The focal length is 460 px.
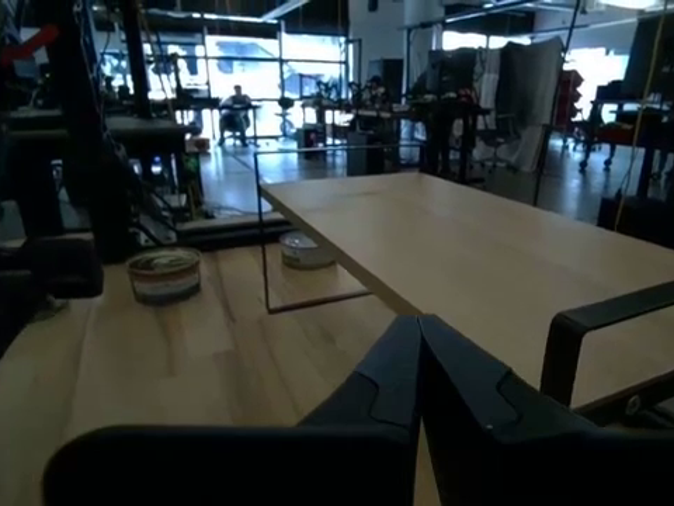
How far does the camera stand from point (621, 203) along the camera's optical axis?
2.091 metres

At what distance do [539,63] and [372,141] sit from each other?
1.457 metres

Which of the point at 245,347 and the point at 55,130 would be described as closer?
the point at 245,347

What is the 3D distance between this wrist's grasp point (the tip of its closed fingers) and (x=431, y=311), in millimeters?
102

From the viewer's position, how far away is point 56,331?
500mm

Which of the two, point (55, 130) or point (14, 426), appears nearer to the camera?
point (14, 426)

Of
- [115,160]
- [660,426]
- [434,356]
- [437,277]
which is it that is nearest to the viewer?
[434,356]

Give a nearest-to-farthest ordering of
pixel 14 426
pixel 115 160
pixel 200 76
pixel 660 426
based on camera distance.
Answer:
pixel 660 426
pixel 14 426
pixel 115 160
pixel 200 76

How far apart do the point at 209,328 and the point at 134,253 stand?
27.3cm

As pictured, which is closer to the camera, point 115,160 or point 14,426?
point 14,426

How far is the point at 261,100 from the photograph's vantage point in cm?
362.4

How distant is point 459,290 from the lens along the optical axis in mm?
228

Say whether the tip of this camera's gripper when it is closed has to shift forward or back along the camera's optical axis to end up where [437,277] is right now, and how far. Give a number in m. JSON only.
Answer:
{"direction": "forward", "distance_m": 0.136}

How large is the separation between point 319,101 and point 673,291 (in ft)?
12.501

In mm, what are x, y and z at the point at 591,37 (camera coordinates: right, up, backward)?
(1981, 1677, -3365)

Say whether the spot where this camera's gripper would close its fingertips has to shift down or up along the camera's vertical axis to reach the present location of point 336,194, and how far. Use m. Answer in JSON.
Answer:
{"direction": "up", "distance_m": 0.075}

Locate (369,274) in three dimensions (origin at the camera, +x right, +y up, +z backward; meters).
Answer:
(0.019, -0.012, -0.254)

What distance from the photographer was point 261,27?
3.780 metres

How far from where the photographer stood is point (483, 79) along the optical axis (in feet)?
10.436

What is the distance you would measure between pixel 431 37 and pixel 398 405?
4305mm

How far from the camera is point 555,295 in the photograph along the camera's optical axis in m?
0.218

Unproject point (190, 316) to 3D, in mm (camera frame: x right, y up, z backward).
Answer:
(-163, -72, -520)

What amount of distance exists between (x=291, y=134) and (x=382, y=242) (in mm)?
3538

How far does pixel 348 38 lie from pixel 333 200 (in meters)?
3.844

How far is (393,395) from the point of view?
2.57 inches

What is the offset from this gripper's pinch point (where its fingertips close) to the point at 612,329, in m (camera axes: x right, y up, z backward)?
(0.096, -0.013, -0.072)

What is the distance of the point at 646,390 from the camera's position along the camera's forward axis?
15.0 cm
